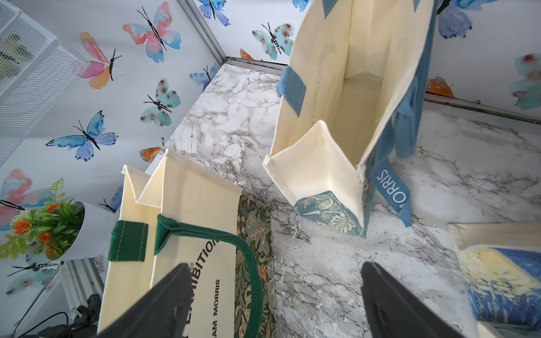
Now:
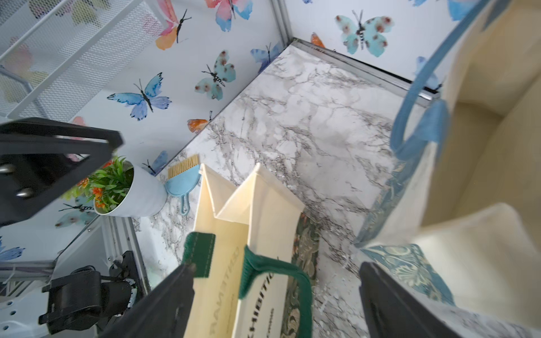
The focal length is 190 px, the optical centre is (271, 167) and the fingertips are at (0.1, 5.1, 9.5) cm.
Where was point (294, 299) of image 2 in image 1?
[247, 273]
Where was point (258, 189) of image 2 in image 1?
[172, 171]
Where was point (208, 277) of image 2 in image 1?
[144, 260]
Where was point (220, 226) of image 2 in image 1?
[152, 215]
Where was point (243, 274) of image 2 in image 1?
[157, 234]
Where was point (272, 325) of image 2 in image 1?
[220, 295]
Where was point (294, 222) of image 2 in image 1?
[232, 204]
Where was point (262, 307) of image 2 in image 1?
[202, 277]
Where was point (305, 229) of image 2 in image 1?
[252, 211]
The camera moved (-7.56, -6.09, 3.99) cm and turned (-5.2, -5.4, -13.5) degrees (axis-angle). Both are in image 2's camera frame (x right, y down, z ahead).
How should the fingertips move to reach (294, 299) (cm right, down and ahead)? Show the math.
In image 1: (247, 273)
Lens distortion: small
Without the rotation = (247, 273) rotated by (5.2, 5.4, 13.5) degrees = (245, 245)
Parallax in y = 245 - 299 = -54 px
Pixels from centre = 245 - 167 = 78 px
Depth = (focal length * move down - pixels from centre * move ahead) / parallax = (190 * (-6.09) - 78 * 3.99) / (-54) = (-1157.1 - 311.22) / (-54) = -1468.32 / (-54) = 27.2 cm
Right of the camera ≈ 3.3 cm
Down from the camera ≈ 17.6 cm
From the fingertips = (right, down, depth) - fingertips = (3.3, 17.6, 27.2) - (0.1, 5.1, 9.5) = (3.2, 12.5, 17.7) cm
Between the fingers? no
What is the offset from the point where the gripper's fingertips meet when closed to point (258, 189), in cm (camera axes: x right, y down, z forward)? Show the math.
In image 1: (172, 171)
Lens distortion: small
Without the rotation = (172, 171) rotated by (5.2, 5.4, 13.5) degrees = (197, 134)
Parallax in x = 197 - 258 = -61 px
Pixels from centre = 197 - 271 = -74 px
Depth = (focal length * move right - pixels from centre * move ahead) / parallax = (190 * (-7.56) - (-74) * 3.99) / (-61) = (-1436.4 - (-295.26)) / (-61) = -1141.14 / (-61) = 18.7 cm
Right of the camera ≈ -1.3 cm
Down from the camera ≈ 2.0 cm
From the fingertips = (right, down, depth) - fingertips = (-1.3, 2.0, 18.7) - (0.1, 5.1, 9.5) = (-1.4, -3.1, 9.2) cm
Between the fingers? no
